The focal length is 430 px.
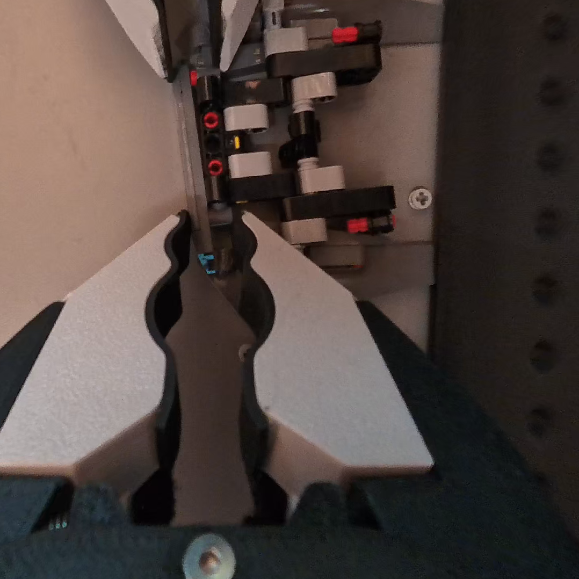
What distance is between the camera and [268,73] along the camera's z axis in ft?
0.47

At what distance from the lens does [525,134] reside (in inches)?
6.19

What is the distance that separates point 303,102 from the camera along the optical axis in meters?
0.14

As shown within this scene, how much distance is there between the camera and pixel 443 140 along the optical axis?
170mm

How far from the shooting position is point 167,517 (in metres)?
0.16

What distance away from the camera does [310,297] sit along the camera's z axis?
0.322 ft

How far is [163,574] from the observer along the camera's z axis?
0.159 feet

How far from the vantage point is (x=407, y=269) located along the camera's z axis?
17.4 cm

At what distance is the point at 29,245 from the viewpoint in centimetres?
14.0
